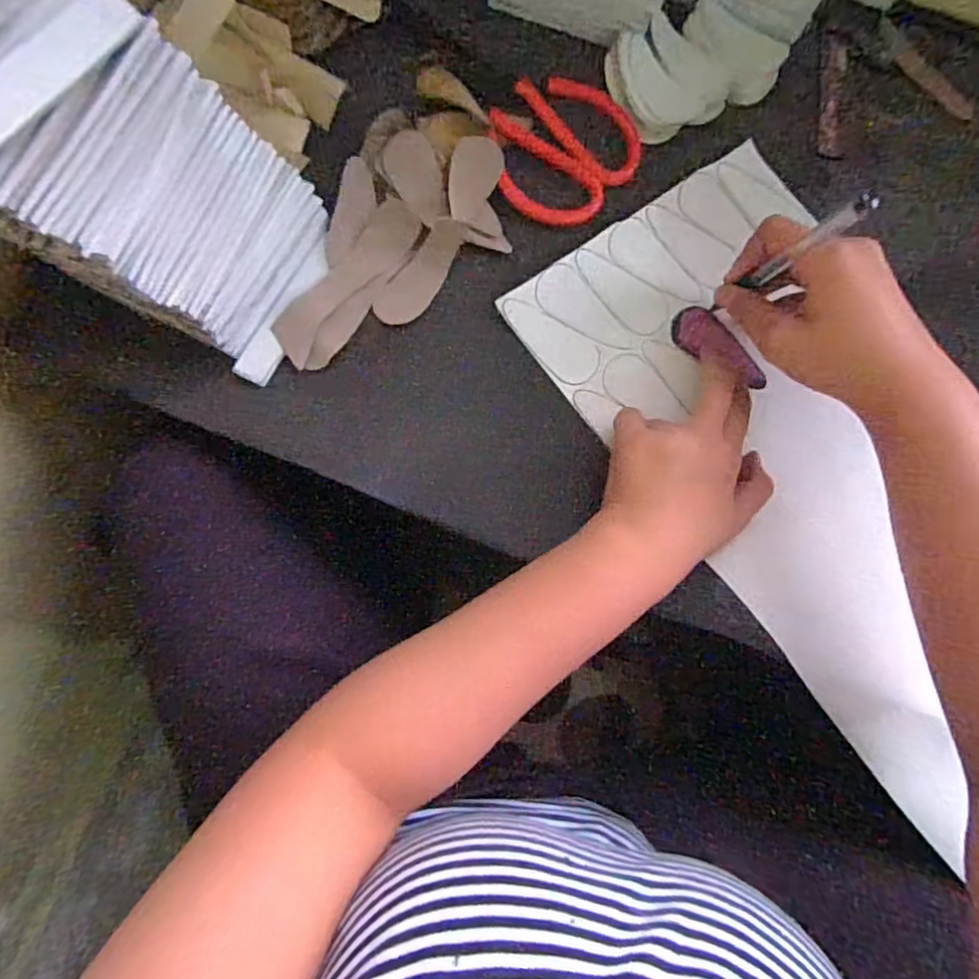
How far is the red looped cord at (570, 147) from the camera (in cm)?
39.9
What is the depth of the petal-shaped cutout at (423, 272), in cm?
37.9
